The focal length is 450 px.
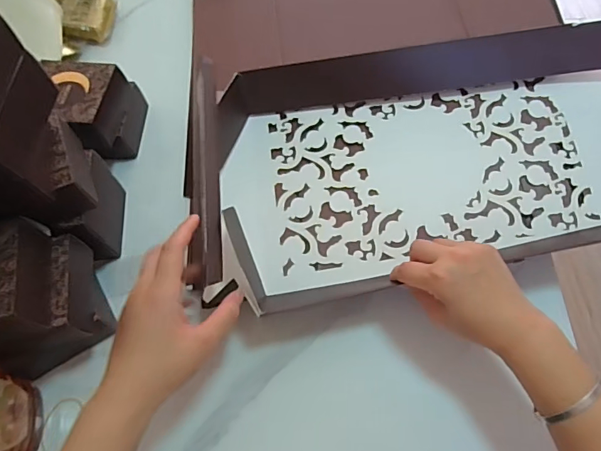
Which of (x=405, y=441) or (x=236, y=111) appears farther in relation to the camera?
(x=236, y=111)

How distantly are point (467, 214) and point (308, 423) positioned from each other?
271 mm

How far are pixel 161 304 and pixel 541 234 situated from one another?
384 mm

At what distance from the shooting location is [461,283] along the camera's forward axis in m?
0.359

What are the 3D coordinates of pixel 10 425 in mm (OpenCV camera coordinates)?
(-237, 167, 424)

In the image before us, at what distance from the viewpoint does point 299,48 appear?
617mm

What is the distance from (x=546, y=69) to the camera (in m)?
0.515

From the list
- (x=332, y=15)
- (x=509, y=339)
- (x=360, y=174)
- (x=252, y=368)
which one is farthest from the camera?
(x=332, y=15)

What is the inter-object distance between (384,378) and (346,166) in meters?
0.236

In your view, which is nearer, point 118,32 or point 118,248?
point 118,248

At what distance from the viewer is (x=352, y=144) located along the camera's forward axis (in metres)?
0.529

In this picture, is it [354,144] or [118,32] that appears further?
[118,32]

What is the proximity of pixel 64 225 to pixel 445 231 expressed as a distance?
1.231ft

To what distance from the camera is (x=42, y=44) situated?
603 mm

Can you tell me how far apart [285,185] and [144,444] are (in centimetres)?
28.6

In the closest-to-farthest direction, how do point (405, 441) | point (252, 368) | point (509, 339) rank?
point (509, 339) → point (405, 441) → point (252, 368)

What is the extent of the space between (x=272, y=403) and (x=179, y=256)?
0.572ft

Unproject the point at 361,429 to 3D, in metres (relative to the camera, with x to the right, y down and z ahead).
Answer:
(0.062, 0.197, 0.436)

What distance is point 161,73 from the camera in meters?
0.652

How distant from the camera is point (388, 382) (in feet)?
1.456

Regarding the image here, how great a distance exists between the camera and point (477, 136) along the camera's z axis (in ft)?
1.662

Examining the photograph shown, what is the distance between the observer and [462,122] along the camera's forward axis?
517mm

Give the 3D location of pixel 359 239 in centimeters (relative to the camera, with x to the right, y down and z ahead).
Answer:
(6.8, 1.6, 48.7)
